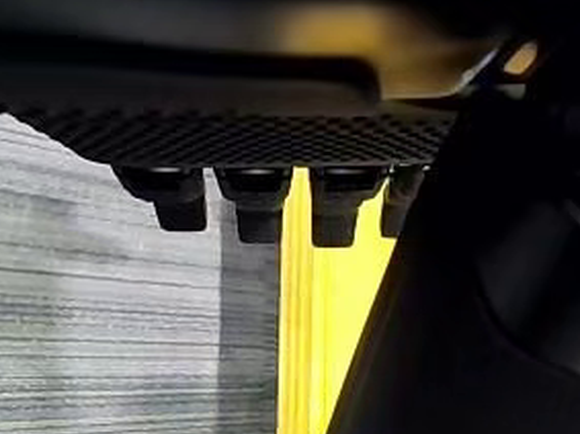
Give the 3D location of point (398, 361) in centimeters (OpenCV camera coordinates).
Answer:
(1.2, 1.5, 6.4)

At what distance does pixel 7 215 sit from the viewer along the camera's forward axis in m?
0.56

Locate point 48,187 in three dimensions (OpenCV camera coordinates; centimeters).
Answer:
(-22.0, -2.6, 58.1)

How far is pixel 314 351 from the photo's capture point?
0.49 meters

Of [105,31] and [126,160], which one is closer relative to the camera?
[105,31]

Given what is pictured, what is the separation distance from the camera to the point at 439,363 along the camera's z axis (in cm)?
6.1

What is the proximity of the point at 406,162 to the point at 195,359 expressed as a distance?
57.5cm

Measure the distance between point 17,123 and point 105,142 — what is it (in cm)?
53.3

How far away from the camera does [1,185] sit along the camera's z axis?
55.9cm

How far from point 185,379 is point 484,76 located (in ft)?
2.00

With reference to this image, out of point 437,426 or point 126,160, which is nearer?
point 437,426

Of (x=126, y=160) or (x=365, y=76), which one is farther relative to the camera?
(x=126, y=160)

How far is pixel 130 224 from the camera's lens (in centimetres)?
62.0

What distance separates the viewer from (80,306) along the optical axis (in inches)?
22.89

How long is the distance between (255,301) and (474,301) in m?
0.64

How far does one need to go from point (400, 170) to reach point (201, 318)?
1.727 ft

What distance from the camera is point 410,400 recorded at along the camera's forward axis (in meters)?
0.06

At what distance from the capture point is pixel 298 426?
0.48 meters

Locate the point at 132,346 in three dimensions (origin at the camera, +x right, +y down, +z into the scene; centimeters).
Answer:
(-15.4, 12.8, 60.3)

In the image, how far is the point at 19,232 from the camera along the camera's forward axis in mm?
561

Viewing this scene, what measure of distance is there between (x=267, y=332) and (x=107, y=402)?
191mm
